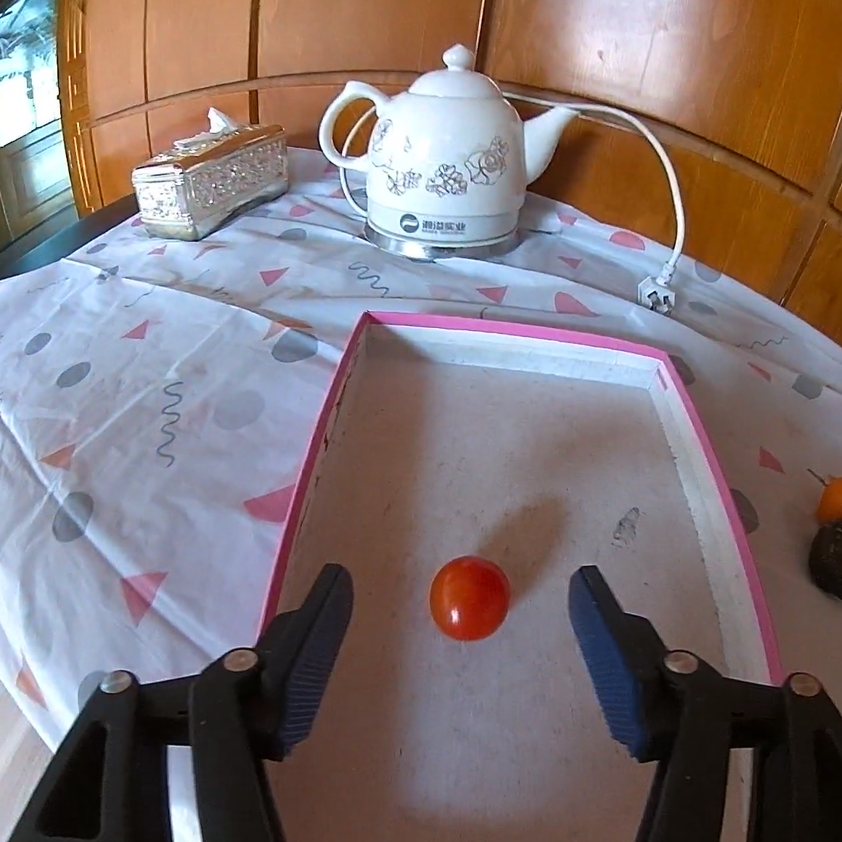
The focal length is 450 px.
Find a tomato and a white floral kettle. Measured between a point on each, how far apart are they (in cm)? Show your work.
Tomato: at (468, 589), depth ≈ 14.7 cm
White floral kettle: at (448, 163), depth ≈ 29.9 cm
Gap across the image ≈ 27.6 cm
Depth gap = 29.9 − 14.7 = 15.2 cm
Straight-line distance = √(gap across the image² + depth gap²) = √(27.6² + 15.2²) = 31.5 cm
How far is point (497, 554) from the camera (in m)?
0.183
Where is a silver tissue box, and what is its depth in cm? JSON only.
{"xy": [206, 180], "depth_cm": 35.0}
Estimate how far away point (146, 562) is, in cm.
15.8
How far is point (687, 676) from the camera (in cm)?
6.5
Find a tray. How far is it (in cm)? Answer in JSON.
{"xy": [541, 451], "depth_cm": 22.3}
